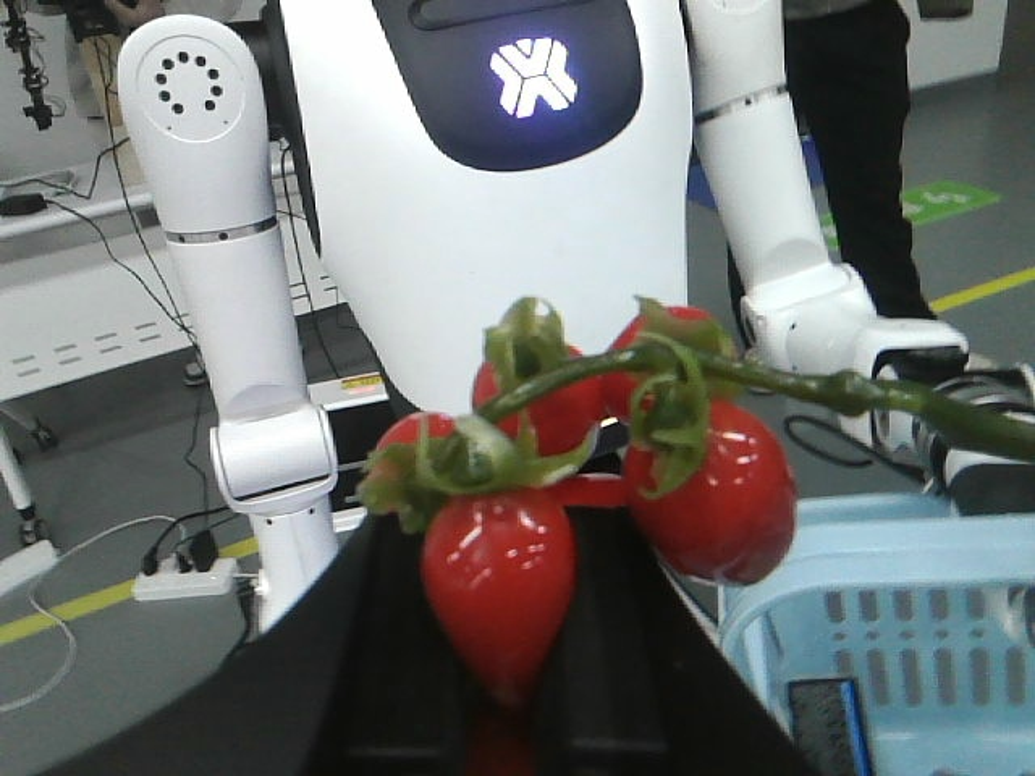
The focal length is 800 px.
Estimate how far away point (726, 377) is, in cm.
10.2
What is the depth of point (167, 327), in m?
2.134
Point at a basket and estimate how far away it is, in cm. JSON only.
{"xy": [940, 647], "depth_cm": 43.6}
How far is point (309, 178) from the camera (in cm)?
57.6
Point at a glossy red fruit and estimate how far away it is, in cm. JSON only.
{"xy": [723, 526], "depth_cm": 9.9}
